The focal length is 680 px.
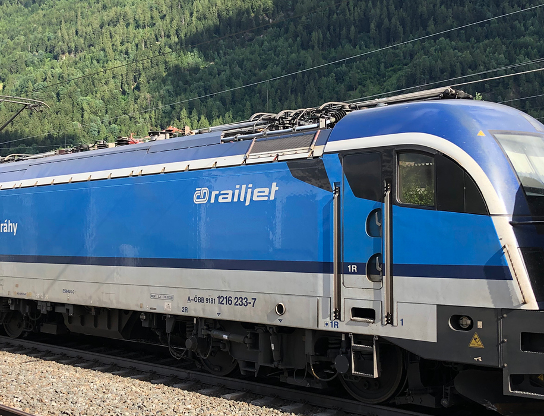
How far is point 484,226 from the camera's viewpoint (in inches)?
281

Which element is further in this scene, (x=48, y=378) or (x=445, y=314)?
(x=48, y=378)

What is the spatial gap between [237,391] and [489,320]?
416 cm

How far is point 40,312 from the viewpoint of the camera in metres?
14.4

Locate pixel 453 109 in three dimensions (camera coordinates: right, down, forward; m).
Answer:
(2.07, -1.13, 7.80)

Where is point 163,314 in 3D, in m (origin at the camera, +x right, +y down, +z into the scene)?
(-1.83, 1.81, 11.45)

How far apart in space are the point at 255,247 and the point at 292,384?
7.27 ft

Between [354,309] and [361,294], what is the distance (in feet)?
0.76

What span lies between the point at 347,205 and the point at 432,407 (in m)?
2.73

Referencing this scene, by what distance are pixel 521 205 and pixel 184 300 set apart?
5240 millimetres

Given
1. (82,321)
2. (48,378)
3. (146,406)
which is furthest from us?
(82,321)

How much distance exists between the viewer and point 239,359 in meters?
9.89

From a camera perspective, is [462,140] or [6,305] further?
[6,305]

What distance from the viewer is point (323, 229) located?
8525mm

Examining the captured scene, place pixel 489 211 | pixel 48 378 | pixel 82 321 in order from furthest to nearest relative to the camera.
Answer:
pixel 82 321
pixel 48 378
pixel 489 211

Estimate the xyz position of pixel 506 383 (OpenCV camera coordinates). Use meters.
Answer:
(2.39, 1.79, 6.87)

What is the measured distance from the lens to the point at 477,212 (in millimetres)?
7221

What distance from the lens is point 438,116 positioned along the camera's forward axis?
25.6 ft

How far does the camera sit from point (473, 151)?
741cm

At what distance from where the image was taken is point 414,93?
9004mm

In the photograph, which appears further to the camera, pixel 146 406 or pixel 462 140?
pixel 146 406

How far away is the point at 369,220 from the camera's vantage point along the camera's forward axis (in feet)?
26.6

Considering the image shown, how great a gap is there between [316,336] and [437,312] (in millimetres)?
1939
